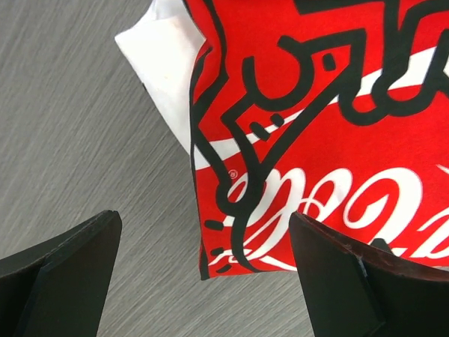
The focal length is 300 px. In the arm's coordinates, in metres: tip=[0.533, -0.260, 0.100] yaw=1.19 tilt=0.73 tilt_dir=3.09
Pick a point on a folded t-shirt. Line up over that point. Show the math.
Folded t-shirt: at (322, 111)
Where the gripper would land: (217, 203)
Error right in the picture ≈ 0.056 m
Error up in the picture ≈ 0.053 m
Picture right, in the arm's axes = (cos(yaw), sin(yaw)) = (cos(1.19), sin(1.19)) = (0.372, 0.928)
Picture up, in the arm's axes = (-sin(yaw), cos(yaw)) = (-0.928, 0.372)
Move = error right × picture right + error up × picture up = 0.056 × (0.372, 0.928) + 0.053 × (-0.928, 0.372) = (-0.028, 0.072) m
Target = tip + move = (0.533, -0.260) + (-0.028, 0.072) = (0.505, -0.188) m
Length of the move = √((-0.028)² + 0.072²) = 0.077 m
Lined up already (within 0.02 m)? 0.077 ≥ 0.02, so no
